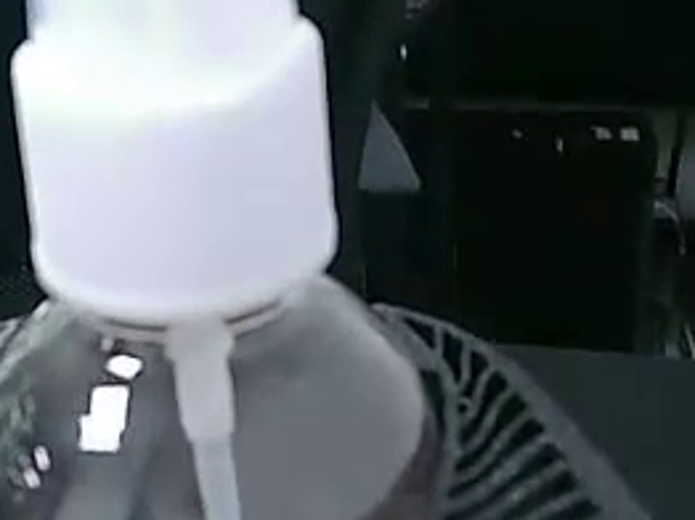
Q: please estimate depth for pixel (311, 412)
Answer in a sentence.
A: Pixel (311, 412) has a depth from the camera of 105 millimeters.
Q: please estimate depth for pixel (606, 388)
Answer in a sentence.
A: The camera's distance to pixel (606, 388) comes out to 334 millimeters.
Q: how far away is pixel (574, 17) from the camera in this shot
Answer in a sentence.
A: The z-distance from the camera to pixel (574, 17) is 1725 millimeters.
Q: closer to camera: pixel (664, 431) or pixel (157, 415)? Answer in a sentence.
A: Weighing pixel (664, 431) against pixel (157, 415) for camera distance, the nearer is pixel (157, 415).
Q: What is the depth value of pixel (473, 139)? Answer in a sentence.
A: The distance from the camera to pixel (473, 139) is 1698 millimeters.
